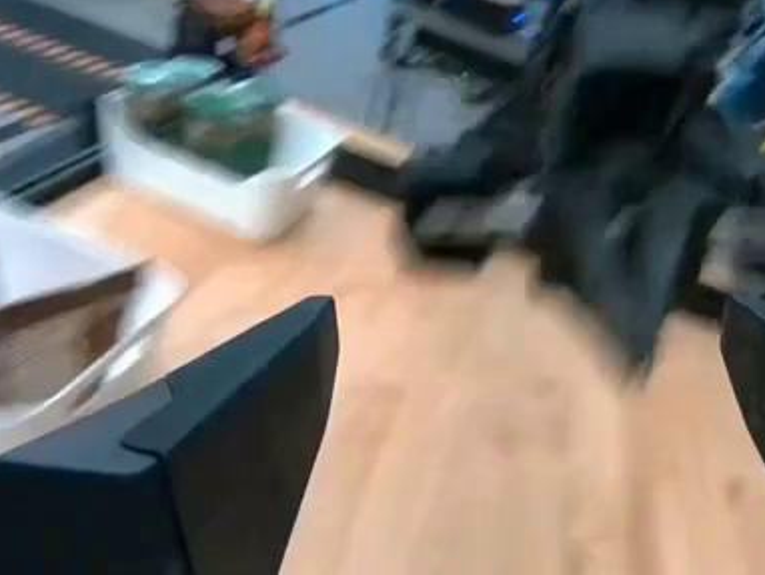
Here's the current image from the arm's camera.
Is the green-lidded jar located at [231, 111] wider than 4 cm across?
yes
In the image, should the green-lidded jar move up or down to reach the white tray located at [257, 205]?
down
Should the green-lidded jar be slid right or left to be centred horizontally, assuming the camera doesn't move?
right
